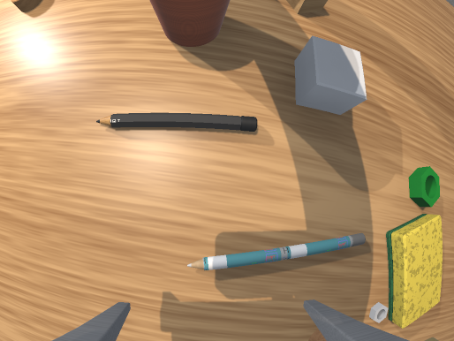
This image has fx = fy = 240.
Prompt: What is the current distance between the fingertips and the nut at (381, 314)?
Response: 17.5 centimetres

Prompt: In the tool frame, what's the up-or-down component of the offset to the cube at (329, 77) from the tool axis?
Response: 12.9 centimetres up

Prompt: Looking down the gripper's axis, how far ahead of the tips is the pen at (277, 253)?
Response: 5.0 centimetres

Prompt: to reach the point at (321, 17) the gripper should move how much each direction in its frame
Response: 10.6 centimetres right, then 22.2 centimetres up, then 6.8 centimetres forward

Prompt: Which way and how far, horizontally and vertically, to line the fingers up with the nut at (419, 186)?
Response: 18.2 centimetres right, then 6.2 centimetres up

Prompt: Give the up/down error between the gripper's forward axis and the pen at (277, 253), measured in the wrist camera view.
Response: 1.3 centimetres up

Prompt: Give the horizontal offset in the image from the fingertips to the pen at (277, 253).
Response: 4.4 centimetres right

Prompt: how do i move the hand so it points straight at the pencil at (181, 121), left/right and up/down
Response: 2.2 centimetres left, then 10.2 centimetres up

